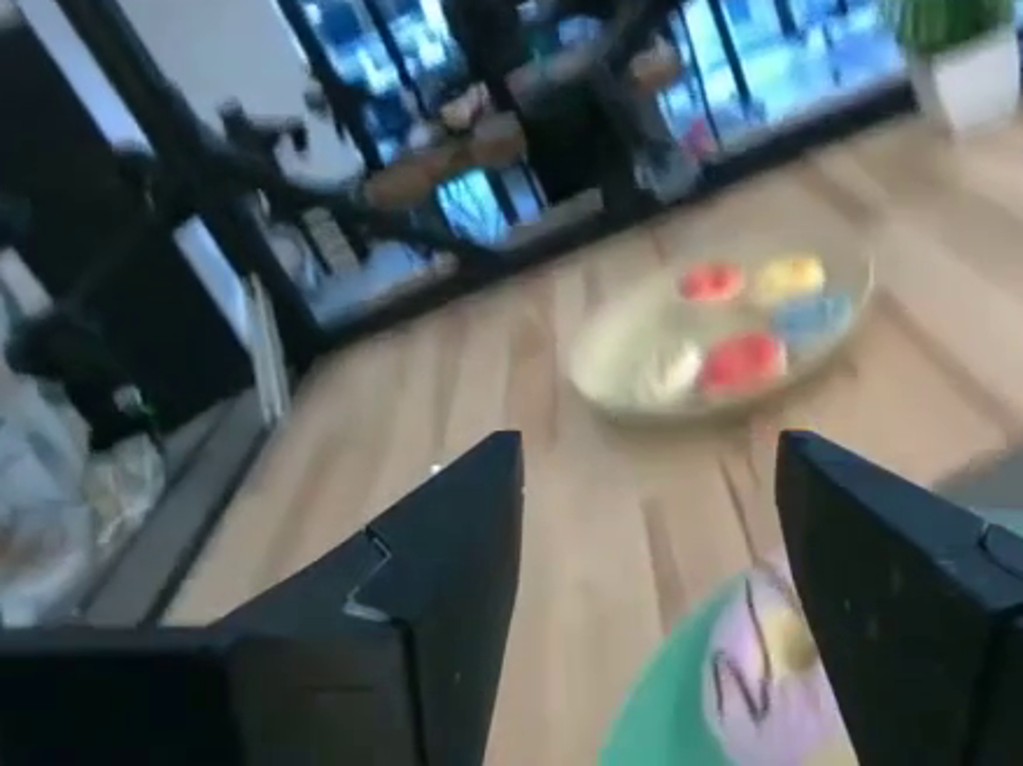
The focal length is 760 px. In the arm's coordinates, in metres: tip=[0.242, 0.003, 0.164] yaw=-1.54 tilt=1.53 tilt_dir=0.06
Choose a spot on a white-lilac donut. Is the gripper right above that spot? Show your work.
White-lilac donut: pixel (758, 650)
Spot straight below the gripper: below the picture
Gap right in the picture ≈ -0.015 m
Gap up in the picture ≈ 0.085 m
Picture right, in the arm's axes = (cos(yaw), sin(yaw)) = (cos(-1.54), sin(-1.54)) = (0.031, -1.000)
Picture up, in the arm's axes = (-sin(yaw), cos(yaw)) = (1.000, 0.031)
Move = gap right × picture right + gap up × picture up = -0.015 × (0.031, -1.000) + 0.085 × (1.000, 0.031) = (0.085, 0.018) m
New position = tip + move = (0.242, 0.003) + (0.085, 0.018) = (0.327, 0.021) m
Length of the move = √(0.085² + 0.018²) = 0.087 m
Lined up (within 0.02 m)? 0.087 ≥ 0.02, so no
